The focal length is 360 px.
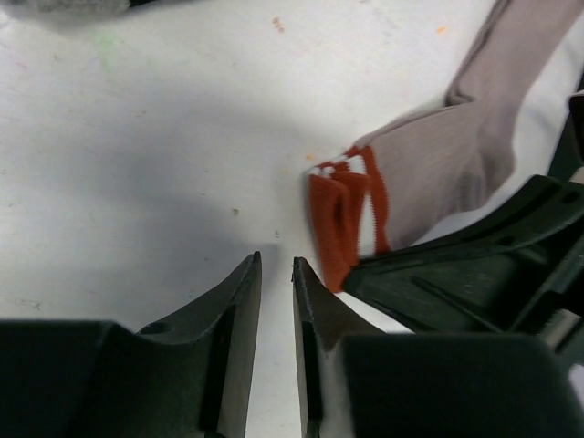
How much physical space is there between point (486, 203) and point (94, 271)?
0.267m

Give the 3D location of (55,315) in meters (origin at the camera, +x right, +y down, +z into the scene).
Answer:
(-0.081, 0.032, 0.121)

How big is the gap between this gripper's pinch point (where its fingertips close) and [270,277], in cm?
2.6

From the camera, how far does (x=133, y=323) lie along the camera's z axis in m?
0.138

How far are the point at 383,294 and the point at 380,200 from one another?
5.2 centimetres

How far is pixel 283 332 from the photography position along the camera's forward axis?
0.624 ft

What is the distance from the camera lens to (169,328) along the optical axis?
73mm

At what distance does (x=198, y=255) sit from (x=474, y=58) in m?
0.202

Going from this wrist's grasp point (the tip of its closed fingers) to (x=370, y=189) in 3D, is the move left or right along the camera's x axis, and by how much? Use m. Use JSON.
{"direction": "right", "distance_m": 0.049}

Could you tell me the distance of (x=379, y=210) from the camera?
20.2 centimetres

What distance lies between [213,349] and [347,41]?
146 millimetres

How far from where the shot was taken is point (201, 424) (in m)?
0.065

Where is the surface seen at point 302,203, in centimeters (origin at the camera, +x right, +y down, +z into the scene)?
(0.6, -0.9, 17.2)

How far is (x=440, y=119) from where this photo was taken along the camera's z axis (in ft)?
0.699

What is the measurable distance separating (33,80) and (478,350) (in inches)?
4.86

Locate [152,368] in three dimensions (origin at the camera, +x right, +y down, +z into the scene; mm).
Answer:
(-17, 18, 43)

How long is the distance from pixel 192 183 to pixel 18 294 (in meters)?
0.066

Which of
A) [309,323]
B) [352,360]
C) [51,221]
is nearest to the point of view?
[352,360]

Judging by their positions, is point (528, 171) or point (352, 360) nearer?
point (352, 360)

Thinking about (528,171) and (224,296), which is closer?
(224,296)

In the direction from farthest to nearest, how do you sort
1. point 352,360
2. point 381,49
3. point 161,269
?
point 381,49 > point 161,269 > point 352,360

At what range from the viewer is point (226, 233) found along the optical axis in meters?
0.152

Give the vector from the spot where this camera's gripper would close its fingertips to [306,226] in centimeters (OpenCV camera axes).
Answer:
(1.4, -1.5, 2.8)

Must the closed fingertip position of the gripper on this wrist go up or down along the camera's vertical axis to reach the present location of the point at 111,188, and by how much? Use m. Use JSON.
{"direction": "up", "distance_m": 0.029}

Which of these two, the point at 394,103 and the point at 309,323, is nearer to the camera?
the point at 309,323

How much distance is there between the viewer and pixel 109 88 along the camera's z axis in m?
0.111

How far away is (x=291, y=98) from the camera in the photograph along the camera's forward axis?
0.495 feet
